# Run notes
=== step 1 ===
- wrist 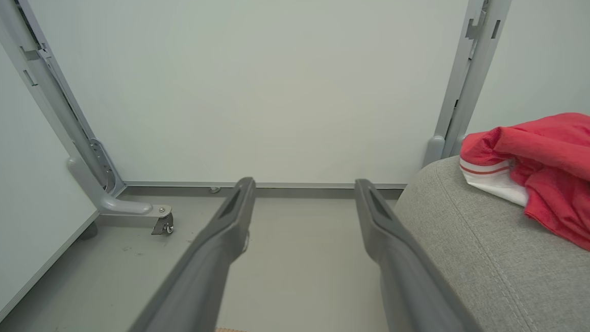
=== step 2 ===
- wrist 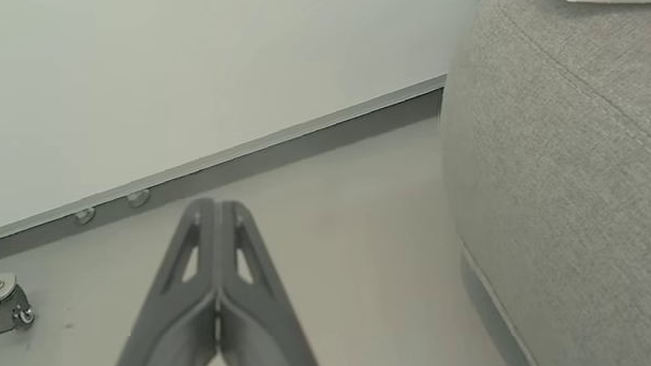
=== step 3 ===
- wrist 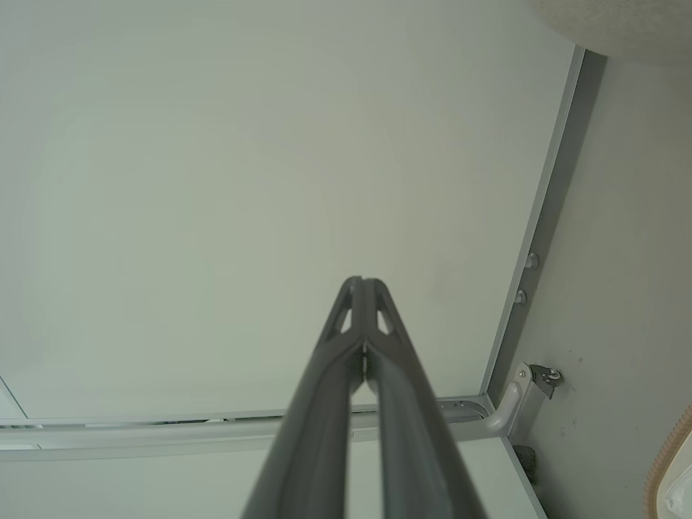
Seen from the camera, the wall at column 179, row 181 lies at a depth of 611 mm.
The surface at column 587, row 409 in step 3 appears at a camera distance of 642 mm.
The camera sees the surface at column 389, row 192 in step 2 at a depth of 725 mm.
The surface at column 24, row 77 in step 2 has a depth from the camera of 598 mm.
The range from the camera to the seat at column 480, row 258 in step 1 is 253 mm.
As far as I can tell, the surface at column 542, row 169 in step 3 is 645 mm from the camera.
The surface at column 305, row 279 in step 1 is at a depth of 586 mm.
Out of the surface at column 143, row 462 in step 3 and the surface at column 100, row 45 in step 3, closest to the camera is the surface at column 100, row 45 in step 3.
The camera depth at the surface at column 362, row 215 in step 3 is 669 mm.
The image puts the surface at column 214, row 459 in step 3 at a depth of 744 mm.
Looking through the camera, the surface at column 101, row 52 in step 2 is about 606 mm away.
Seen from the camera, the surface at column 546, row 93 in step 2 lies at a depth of 322 mm.
